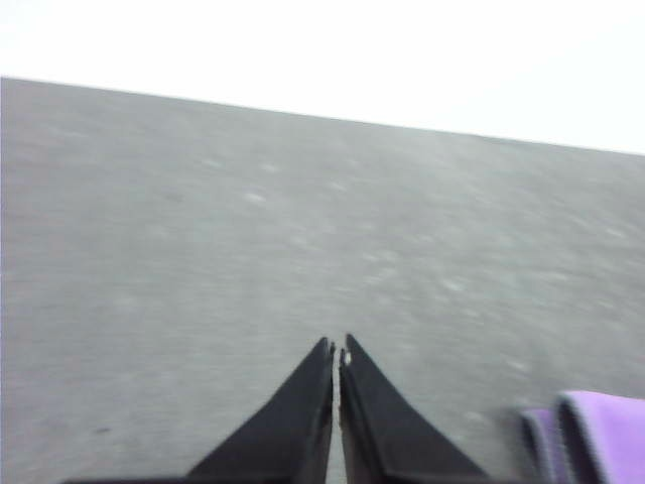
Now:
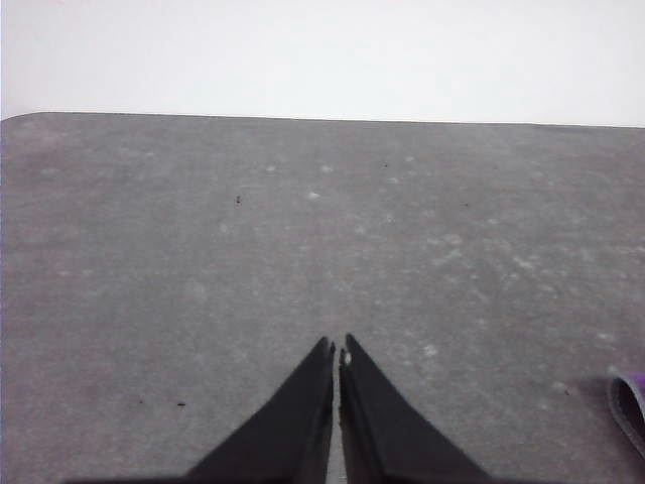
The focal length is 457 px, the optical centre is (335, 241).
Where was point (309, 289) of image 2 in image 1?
[245, 305]
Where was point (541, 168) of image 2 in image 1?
[476, 184]
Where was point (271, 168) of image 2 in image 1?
[212, 163]
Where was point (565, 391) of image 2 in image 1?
[480, 422]
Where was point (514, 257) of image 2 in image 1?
[443, 279]
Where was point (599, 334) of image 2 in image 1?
[513, 363]
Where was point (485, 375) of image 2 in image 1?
hidden
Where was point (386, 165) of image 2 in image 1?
[331, 169]
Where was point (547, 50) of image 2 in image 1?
[493, 67]
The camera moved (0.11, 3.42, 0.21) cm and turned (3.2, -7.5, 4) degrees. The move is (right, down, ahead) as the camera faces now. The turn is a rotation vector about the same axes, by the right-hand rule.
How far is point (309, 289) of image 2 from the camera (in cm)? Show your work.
Match in image 1: (245, 305)
Lens distortion: small
Without the rotation = (245, 305) rotated by (-3.2, 7.5, -4) degrees = (311, 334)
Parallax in y = 334 - 289 = 45 px
Pixels from centre = 334 - 241 = 93 px
Depth = (focal length * move down - pixels from centre * move ahead) / parallax = (457 * 3.42 - 93 * 0.21) / 45 = (1562.94 - 19.53) / 45 = 1543.41 / 45 = 34.3 cm
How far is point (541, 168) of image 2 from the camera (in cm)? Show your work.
Match in image 1: (476, 184)
Lens distortion: small
Without the rotation = (476, 184) rotated by (-3.2, 7.5, -4) degrees = (540, 195)
Parallax in y = 195 - 168 = 27 px
Pixels from centre = 195 - 241 = -46 px
Depth = (focal length * move down - pixels from centre * move ahead) / parallax = (457 * 3.42 - (-46) * 0.21) / 27 = (1562.94 - (-9.66)) / 27 = 1572.6 / 27 = 58.2 cm
